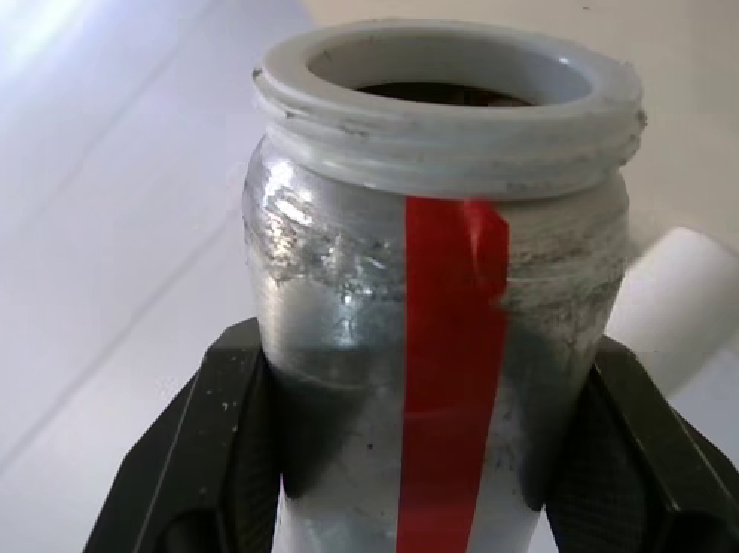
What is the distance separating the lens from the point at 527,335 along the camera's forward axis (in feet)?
0.20

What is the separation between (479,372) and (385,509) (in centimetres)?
2.5

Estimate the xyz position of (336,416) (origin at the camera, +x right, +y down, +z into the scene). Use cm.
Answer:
(-0.4, 1.6, 6.8)

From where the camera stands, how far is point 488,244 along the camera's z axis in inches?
2.24

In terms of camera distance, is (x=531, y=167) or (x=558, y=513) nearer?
(x=531, y=167)

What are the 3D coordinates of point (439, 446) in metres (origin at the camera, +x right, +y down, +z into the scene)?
(0.008, 0.020, 0.067)

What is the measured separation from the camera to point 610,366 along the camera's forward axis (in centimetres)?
7.3

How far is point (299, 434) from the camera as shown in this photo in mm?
75

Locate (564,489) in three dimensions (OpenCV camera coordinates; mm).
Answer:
(26, 29, 79)

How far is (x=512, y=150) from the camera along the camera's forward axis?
56mm

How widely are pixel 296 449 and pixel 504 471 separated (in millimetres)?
27

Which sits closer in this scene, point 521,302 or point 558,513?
point 521,302

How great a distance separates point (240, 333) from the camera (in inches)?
3.10

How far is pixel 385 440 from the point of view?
6.8 centimetres

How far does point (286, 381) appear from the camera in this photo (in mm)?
72

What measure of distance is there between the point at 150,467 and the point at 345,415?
0.072ft

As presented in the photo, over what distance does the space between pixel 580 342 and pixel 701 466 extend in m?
0.02

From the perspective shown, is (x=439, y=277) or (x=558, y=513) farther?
(x=558, y=513)

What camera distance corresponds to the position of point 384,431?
6.7 cm
